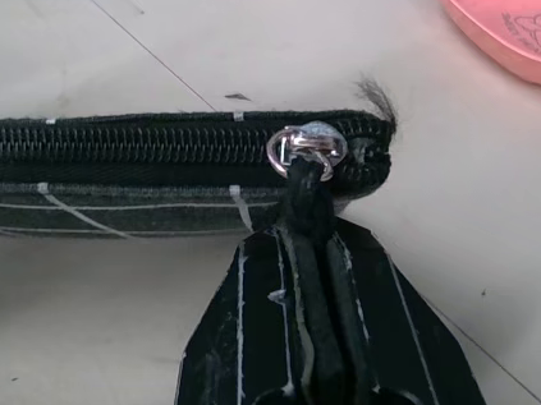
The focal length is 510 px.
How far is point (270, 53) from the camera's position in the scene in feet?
0.965

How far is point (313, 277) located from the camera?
7.4cm

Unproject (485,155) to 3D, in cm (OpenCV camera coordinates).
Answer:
(10.0, -2.2, 23.8)

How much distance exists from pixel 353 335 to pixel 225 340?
0.053ft

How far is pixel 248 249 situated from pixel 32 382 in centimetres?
13.8

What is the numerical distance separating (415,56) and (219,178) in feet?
0.765

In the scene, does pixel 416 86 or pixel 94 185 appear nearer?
pixel 94 185

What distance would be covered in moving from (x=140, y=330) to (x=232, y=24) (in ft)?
0.678

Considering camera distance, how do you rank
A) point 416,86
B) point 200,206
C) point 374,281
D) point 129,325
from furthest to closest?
point 416,86
point 129,325
point 200,206
point 374,281

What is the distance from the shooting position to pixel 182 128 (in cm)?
8.7

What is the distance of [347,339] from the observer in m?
0.065

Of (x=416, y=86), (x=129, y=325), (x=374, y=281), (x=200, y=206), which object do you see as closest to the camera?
(x=374, y=281)

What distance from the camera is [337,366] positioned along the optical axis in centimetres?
6.2

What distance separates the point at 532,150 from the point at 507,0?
4.48 inches

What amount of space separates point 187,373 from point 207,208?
0.039 metres

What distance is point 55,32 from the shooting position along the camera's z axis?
0.319 meters

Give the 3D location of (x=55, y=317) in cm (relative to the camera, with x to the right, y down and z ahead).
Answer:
(-8.3, 4.4, 19.2)

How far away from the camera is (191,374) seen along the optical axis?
0.063 metres

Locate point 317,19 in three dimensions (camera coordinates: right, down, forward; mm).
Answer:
(30, -116, 314)

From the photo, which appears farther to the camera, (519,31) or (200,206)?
(519,31)

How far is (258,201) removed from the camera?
0.091m

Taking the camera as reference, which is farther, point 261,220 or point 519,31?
point 519,31

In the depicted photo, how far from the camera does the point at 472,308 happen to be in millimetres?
190
